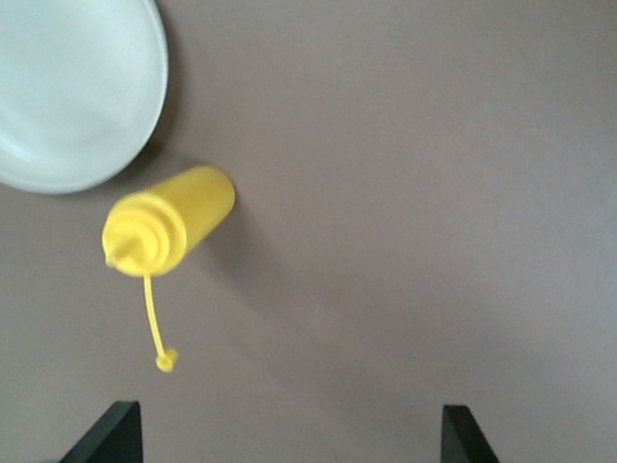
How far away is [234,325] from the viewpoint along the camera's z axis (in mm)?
456

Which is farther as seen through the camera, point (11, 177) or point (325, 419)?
point (325, 419)

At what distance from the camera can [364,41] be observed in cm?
38.5

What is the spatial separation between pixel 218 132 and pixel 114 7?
0.389ft

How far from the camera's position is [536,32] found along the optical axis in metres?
0.372

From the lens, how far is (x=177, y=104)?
411 millimetres

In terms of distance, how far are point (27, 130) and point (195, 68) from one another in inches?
5.82

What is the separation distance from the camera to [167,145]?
42.0 cm

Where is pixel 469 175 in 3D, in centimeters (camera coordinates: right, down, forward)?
(12.8, -4.4, 40.4)

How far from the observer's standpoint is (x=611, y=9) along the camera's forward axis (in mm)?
363

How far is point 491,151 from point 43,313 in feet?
1.358

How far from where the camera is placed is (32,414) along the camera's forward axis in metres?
0.501

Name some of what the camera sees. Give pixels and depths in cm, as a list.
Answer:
- beige plate [36, 51]: 40.6 cm
- bottle [166, 222]: 28.0 cm

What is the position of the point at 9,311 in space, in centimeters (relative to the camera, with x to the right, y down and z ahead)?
(-27.0, 7.2, 47.4)

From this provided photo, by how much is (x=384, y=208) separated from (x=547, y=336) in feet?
0.594

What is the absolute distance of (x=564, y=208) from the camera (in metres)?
0.403

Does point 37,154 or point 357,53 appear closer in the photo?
point 357,53

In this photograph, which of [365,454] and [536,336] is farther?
[365,454]
